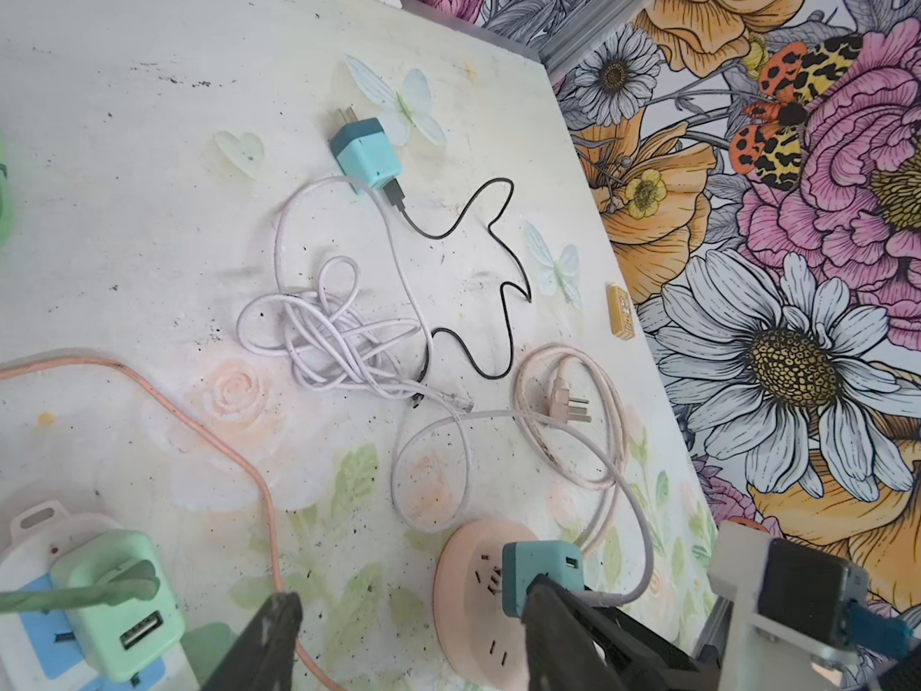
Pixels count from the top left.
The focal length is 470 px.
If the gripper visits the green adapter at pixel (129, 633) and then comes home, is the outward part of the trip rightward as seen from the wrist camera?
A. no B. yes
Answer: A
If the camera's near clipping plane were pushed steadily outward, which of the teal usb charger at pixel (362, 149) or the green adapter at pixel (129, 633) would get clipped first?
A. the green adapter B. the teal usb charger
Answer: A
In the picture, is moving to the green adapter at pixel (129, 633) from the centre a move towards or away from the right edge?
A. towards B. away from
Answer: B
